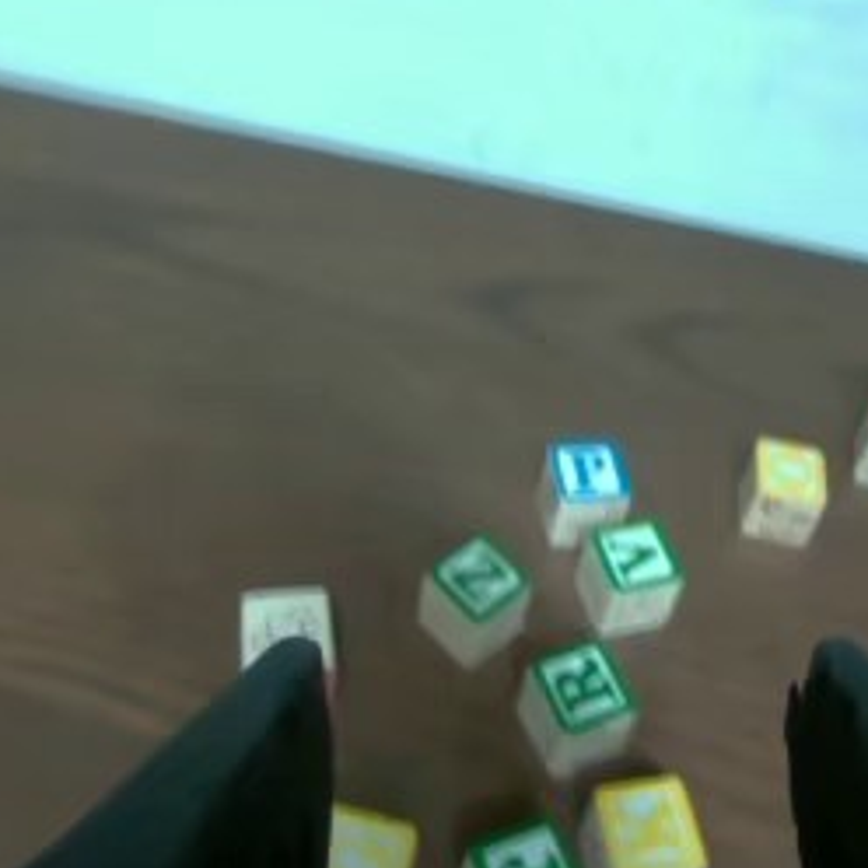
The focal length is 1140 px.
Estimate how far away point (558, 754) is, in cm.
38.7
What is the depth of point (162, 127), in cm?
63.7
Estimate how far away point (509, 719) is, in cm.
41.1
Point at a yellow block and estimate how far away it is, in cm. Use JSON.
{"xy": [652, 831], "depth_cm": 35.9}
